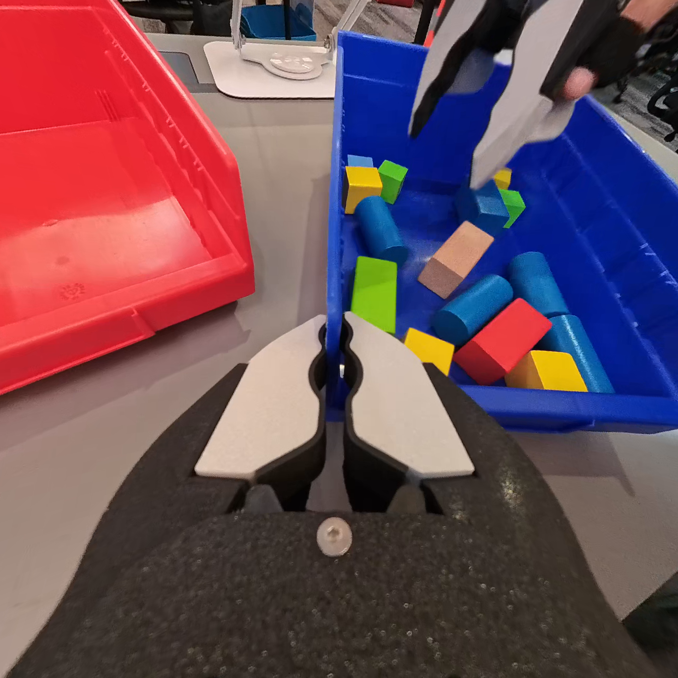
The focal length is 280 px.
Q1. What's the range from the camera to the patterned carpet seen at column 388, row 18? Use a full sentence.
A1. The patterned carpet seen at column 388, row 18 sits 288.0 centimetres from the camera.

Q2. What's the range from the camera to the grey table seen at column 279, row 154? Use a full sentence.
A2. The grey table seen at column 279, row 154 sits 31.1 centimetres from the camera.

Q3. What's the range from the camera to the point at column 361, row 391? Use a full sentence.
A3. The point at column 361, row 391 sits 8.4 centimetres from the camera.

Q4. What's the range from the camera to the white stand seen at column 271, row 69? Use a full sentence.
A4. The white stand seen at column 271, row 69 sits 39.0 centimetres from the camera.

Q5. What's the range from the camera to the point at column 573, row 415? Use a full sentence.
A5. The point at column 573, row 415 sits 14.2 centimetres from the camera.

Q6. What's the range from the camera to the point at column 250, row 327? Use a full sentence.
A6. The point at column 250, row 327 sits 20.2 centimetres from the camera.

